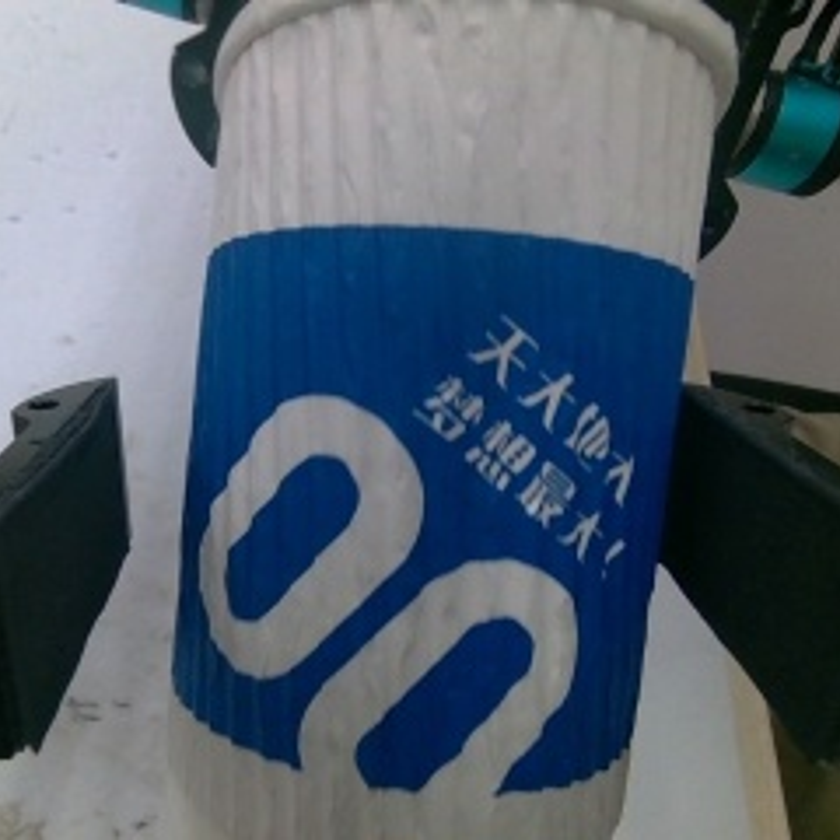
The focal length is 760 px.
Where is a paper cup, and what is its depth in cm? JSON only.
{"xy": [463, 145], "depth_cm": 7.2}
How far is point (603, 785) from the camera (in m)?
0.081
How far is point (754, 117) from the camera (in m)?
0.111
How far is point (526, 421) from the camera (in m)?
0.072
